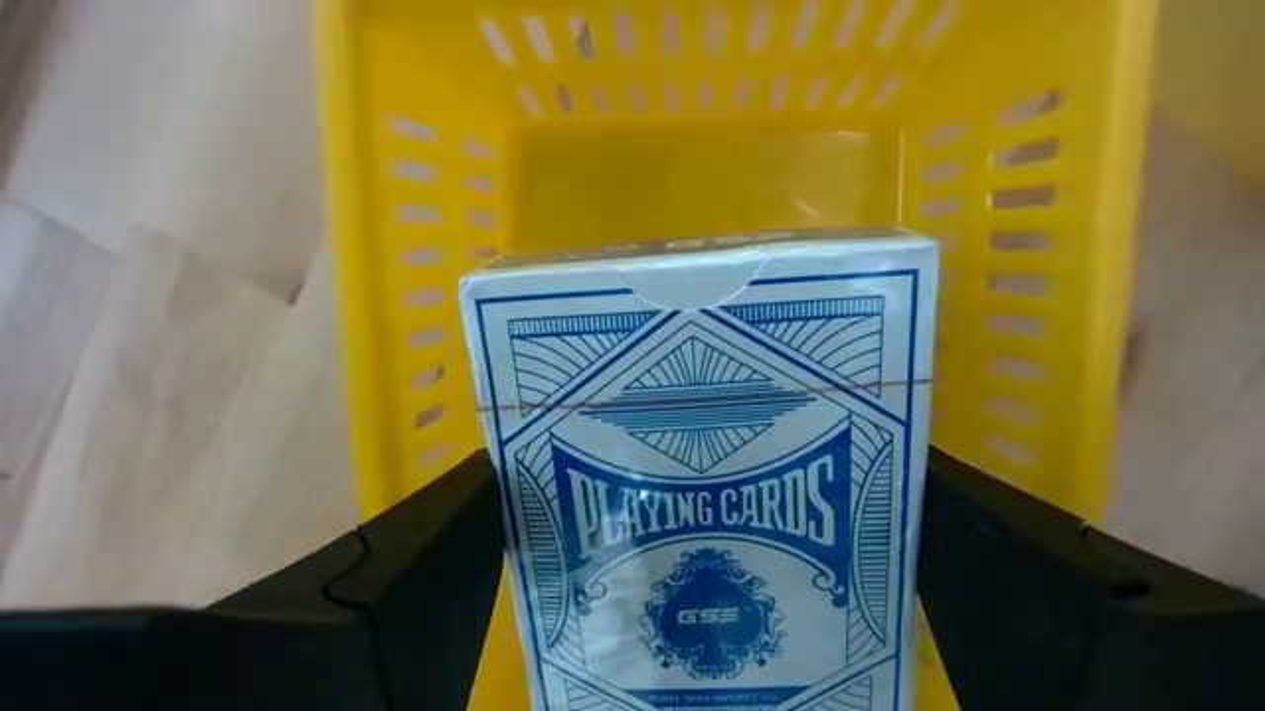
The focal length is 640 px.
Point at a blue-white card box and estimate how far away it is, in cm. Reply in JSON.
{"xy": [704, 366], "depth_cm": 8.5}
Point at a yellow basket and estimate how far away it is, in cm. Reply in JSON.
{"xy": [546, 125], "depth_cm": 13.6}
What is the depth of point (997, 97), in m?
0.10
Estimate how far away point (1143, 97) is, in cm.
8.7
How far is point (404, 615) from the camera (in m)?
0.07
